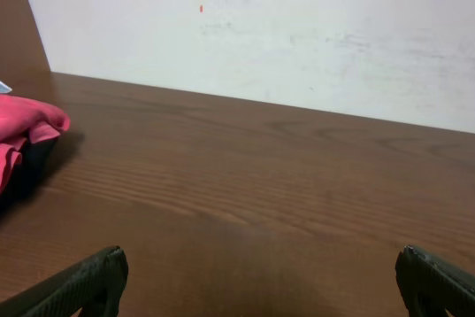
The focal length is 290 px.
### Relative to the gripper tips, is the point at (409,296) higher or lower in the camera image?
The point at (409,296) is lower in the camera image.

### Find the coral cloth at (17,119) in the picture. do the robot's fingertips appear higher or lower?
In the picture, the robot's fingertips appear lower than the coral cloth at (17,119).

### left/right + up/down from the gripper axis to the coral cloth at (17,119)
You'd move 27.1 cm to the left and 2.5 cm down.

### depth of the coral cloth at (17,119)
Roughly 31.2 cm from the viewpoint.

